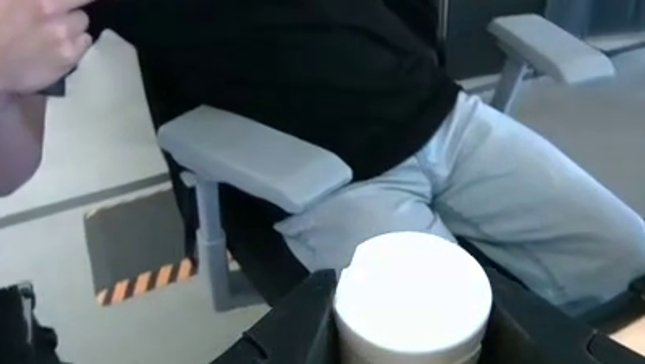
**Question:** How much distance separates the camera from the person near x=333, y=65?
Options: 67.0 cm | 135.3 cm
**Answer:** 67.0 cm

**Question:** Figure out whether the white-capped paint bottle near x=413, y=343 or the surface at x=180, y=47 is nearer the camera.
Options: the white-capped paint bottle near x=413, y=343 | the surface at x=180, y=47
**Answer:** the white-capped paint bottle near x=413, y=343

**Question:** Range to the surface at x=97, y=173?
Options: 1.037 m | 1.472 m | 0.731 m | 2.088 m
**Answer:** 2.088 m

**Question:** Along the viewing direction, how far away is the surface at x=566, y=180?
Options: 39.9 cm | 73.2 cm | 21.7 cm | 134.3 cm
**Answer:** 73.2 cm

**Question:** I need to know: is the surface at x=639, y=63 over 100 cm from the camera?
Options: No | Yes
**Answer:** Yes

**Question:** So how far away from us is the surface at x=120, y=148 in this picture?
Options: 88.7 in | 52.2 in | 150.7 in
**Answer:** 88.7 in

